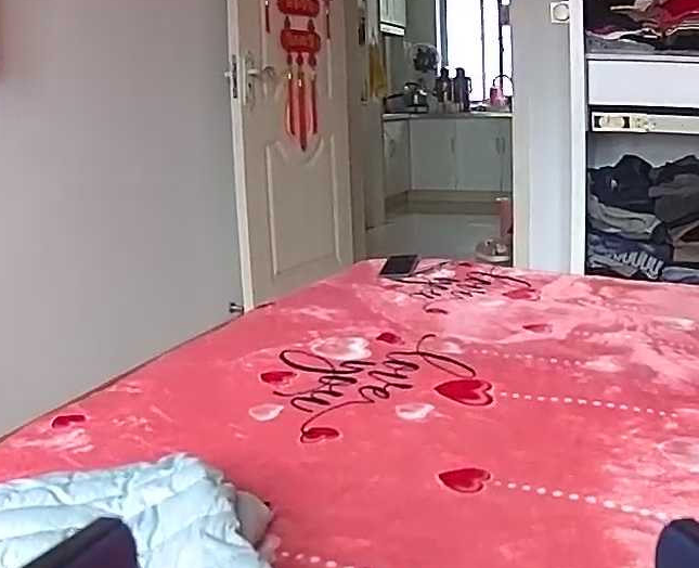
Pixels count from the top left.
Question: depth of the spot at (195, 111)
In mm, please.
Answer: About 2634 mm.

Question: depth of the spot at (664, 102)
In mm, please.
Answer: About 2452 mm.

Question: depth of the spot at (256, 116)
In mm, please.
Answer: About 2824 mm.

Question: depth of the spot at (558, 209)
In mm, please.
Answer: About 2804 mm.

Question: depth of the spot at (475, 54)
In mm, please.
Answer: About 6105 mm.

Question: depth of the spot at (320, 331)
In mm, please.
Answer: About 1310 mm.

